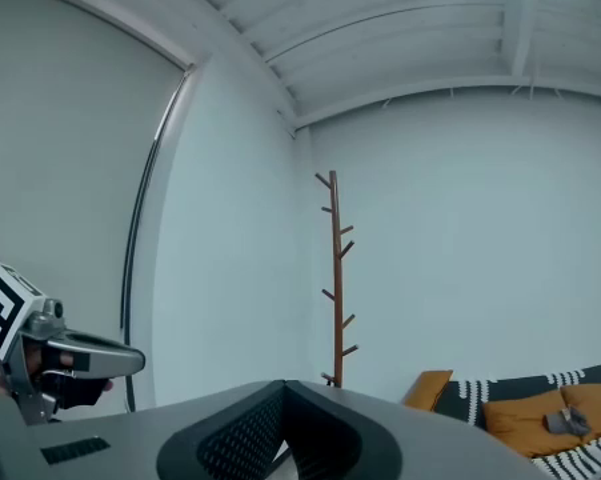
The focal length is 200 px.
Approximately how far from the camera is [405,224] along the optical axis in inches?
32.40

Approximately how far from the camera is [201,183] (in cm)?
64.3

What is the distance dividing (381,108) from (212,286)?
122.7 cm

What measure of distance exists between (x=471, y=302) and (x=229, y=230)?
3.160ft

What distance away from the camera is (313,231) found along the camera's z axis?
0.993 meters

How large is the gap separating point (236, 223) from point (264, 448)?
0.740 metres

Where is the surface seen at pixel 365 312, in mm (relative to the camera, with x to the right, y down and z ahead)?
(279, 300, 789)

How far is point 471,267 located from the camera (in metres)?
0.664

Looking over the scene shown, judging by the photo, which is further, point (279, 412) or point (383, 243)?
point (383, 243)

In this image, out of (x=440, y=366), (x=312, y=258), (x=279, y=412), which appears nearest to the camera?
(x=279, y=412)

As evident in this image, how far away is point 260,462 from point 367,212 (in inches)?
37.02

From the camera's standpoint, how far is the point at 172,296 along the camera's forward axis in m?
0.488

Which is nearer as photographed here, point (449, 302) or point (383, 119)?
point (449, 302)

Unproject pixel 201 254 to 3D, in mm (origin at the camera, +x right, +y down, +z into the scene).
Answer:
(-310, 37, 596)

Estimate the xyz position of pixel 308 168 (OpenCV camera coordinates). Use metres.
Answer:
(0.044, -0.392, 1.101)

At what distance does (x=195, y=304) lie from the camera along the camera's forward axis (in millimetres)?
538

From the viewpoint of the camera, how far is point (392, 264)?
2.633 feet

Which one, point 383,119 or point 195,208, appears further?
point 383,119

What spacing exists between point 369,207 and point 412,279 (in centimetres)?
37.0

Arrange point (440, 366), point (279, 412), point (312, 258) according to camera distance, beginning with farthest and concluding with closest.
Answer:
point (312, 258), point (440, 366), point (279, 412)

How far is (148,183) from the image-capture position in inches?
22.33

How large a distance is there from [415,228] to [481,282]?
349 mm

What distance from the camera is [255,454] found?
0.051 m
